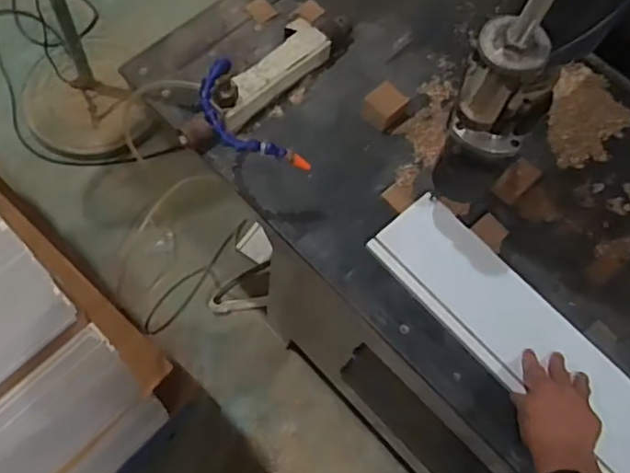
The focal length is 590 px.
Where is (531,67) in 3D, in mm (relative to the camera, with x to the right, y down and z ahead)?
(169, -133, 494)

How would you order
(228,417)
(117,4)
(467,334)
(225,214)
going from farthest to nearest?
(117,4)
(225,214)
(228,417)
(467,334)

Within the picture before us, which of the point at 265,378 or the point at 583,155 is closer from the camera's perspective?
the point at 583,155

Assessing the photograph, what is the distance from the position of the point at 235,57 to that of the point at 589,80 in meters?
0.545

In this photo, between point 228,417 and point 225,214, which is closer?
point 228,417

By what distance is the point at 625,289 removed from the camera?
803 mm

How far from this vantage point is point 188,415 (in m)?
1.356

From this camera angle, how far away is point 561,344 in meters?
0.757

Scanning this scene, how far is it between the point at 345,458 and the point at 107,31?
4.587 ft

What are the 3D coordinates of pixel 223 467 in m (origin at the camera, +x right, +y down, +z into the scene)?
(-0.218, 0.540, 1.356)

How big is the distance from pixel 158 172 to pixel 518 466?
4.108 ft

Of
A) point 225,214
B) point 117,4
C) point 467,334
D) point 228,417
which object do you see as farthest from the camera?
point 117,4

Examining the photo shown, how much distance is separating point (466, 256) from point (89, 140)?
1169 millimetres

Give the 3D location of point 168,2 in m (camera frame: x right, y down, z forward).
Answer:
(-0.460, -0.725, 1.837)

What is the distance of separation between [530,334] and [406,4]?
0.547 m

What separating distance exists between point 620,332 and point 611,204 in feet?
0.617

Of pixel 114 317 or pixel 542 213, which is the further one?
pixel 114 317

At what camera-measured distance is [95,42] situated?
5.729ft

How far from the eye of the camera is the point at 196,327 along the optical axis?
4.913ft

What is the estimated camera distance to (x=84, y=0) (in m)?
1.802

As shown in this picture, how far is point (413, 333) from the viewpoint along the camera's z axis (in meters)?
0.749

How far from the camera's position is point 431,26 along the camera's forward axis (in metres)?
0.942

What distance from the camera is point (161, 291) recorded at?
4.858ft
